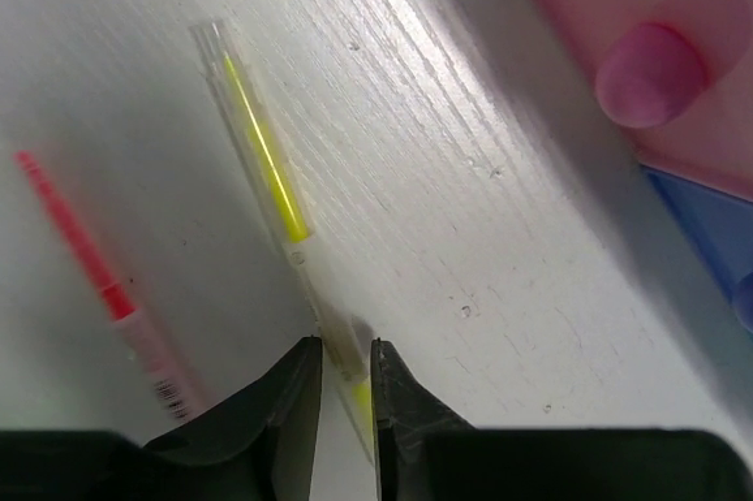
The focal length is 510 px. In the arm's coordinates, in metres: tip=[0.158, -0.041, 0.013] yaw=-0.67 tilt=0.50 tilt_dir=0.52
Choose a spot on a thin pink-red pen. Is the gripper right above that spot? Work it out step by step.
Thin pink-red pen: at (86, 253)
Going straight down, the gripper lands at: (341, 337)
Gap right in the image ≈ -0.066 m
Gap up in the image ≈ 0.032 m
Image right, in the arm's axes = (cos(yaw), sin(yaw)) = (cos(-0.67), sin(-0.67)) = (0.784, -0.621)
Image up, in the arm's axes = (-sin(yaw), cos(yaw)) = (0.621, 0.784)
Move = gap right · image right + gap up · image up = -0.066 · (0.784, -0.621) + 0.032 · (0.621, 0.784) = (-0.032, 0.066) m
Goal = tip + move = (0.158, -0.041) + (-0.032, 0.066) = (0.126, 0.025) m
Length of the move = √((-0.032)² + 0.066²) = 0.073 m
Lined up (within 0.02 m)? 0.073 ≥ 0.02, so no
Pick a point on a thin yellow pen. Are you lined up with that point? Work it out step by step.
Thin yellow pen: at (262, 142)
Going straight down, the gripper lands at: (341, 337)
Gap right in the image ≈ -0.018 m
Gap up in the image ≈ 0.058 m
Image right, in the arm's axes = (cos(yaw), sin(yaw)) = (cos(-0.67), sin(-0.67)) = (0.784, -0.621)
Image up, in the arm's axes = (-sin(yaw), cos(yaw)) = (0.621, 0.784)
Move = gap right · image right + gap up · image up = -0.018 · (0.784, -0.621) + 0.058 · (0.621, 0.784) = (0.022, 0.057) m
Goal = tip + move = (0.158, -0.041) + (0.022, 0.057) = (0.180, 0.016) m
Length of the move = √(0.022² + 0.057²) = 0.061 m
Lined up (within 0.02 m)? 0.061 ≥ 0.02, so no
